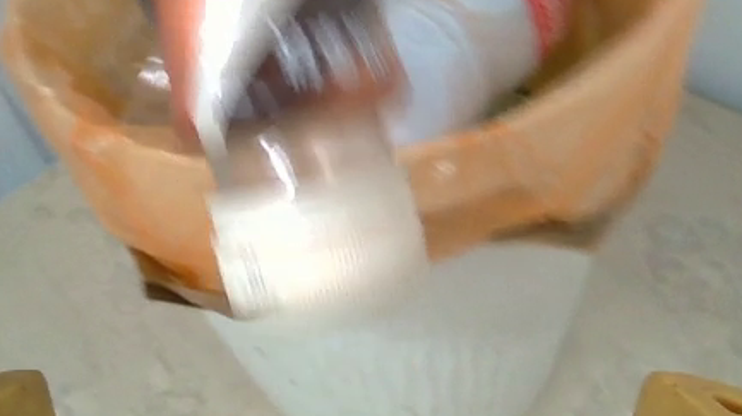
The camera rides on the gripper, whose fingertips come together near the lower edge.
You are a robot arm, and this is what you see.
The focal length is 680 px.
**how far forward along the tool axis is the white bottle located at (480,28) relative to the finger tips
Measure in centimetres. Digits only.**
13.4

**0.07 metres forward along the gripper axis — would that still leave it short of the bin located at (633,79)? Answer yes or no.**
Yes

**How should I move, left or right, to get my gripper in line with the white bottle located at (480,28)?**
right

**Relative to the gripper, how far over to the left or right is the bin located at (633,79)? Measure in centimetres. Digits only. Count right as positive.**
+8.2

